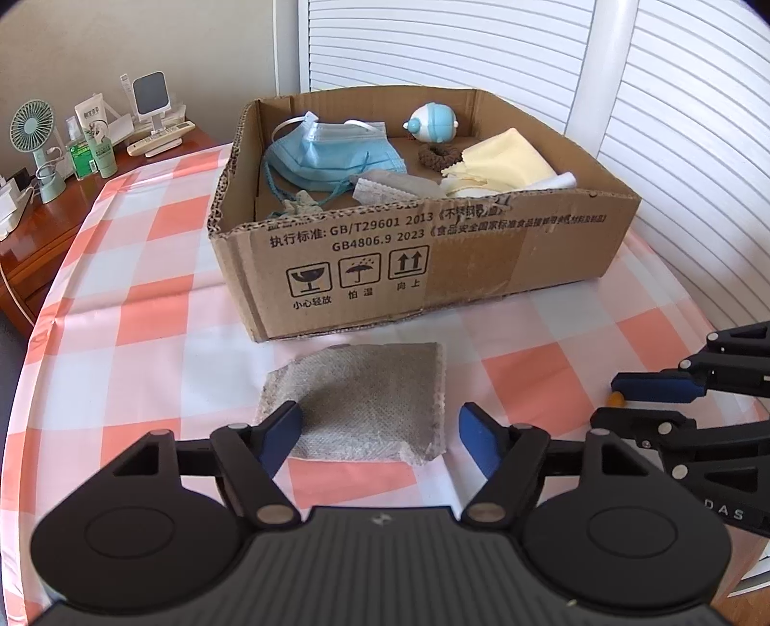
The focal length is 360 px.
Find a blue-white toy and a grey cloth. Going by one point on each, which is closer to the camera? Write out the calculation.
Blue-white toy: at (434, 123), depth: about 31.5 cm
Grey cloth: at (373, 403), depth: about 15.0 cm
Comparison: 15.0 < 31.5
Answer: grey cloth
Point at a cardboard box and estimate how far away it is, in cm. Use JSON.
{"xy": [349, 266], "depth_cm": 16.6}
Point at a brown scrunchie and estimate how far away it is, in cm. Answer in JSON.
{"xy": [437, 157], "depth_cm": 29.3}
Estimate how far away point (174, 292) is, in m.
0.219
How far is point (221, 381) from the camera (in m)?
0.180
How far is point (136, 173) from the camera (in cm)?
33.9
